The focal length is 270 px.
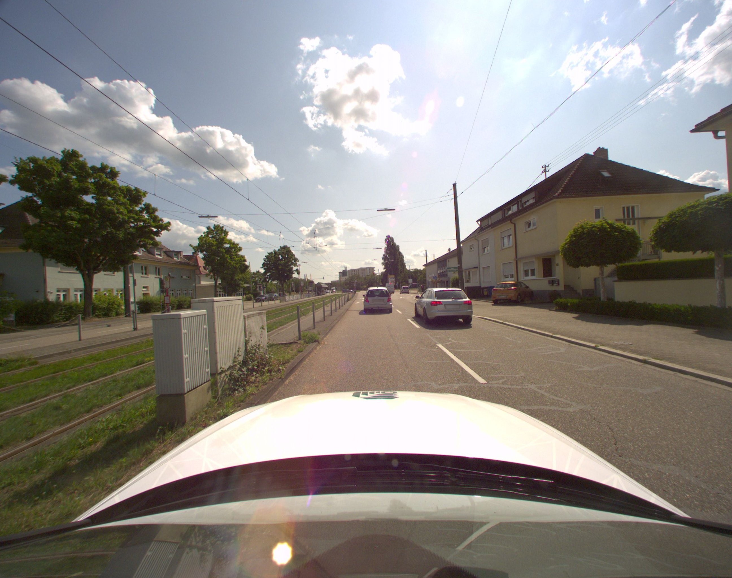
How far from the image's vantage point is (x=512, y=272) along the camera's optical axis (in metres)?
23.8

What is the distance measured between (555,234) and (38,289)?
40201mm

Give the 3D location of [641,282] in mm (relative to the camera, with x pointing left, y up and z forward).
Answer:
(-12370, 211, 12544)

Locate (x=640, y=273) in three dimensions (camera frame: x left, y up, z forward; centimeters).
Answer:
(-1242, 65, 1261)

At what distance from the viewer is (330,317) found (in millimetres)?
13203

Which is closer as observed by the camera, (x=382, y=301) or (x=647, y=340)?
(x=647, y=340)

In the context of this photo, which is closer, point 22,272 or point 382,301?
point 382,301

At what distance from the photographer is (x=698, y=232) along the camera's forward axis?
7602 millimetres

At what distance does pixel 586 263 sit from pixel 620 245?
1.25m

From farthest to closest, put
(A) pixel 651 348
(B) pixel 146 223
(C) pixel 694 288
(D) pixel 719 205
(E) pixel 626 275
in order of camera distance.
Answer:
1. (B) pixel 146 223
2. (E) pixel 626 275
3. (C) pixel 694 288
4. (D) pixel 719 205
5. (A) pixel 651 348

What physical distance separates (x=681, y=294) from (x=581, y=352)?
9.27m

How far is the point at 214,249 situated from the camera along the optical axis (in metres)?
40.1

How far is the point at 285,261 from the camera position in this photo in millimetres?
69077

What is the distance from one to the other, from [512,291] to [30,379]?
20389 millimetres

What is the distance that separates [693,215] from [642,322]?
3.37 m

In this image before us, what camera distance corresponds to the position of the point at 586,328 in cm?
841

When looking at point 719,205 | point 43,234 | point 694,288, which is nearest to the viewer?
point 719,205

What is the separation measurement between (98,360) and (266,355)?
5.17 meters

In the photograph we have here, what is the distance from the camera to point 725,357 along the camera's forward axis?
4959mm

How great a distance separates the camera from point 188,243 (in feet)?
130

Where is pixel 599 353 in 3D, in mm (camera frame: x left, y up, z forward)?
(-4894, -1405, 5878)

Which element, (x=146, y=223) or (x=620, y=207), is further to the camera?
(x=146, y=223)

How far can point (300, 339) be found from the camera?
23.6 ft
